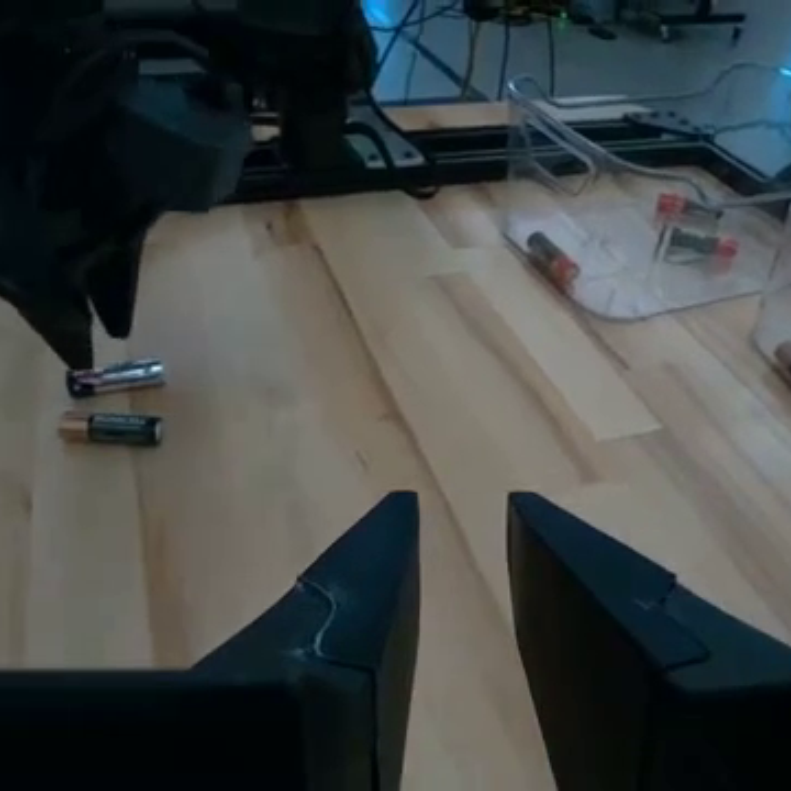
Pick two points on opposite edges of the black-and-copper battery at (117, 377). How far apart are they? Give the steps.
Physical size ≈ 5.0 cm
Endpoints: (66, 385), (164, 370)
Apparent size = √((164 - 66)² + (385 - 370)²) = 99 px
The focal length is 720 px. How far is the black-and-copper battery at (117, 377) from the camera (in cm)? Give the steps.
Distance from the camera = focal length · physical size / apparent size = 720 · 5.0 / 99 = 36.4 cm
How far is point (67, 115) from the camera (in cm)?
28.3
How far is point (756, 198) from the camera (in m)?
0.61
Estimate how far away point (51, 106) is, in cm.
28.0
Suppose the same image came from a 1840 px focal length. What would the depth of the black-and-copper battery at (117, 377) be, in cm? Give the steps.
Distance from the camera = focal length · physical size / apparent size = 1840 · 5.0 / 99 = 92.9 cm
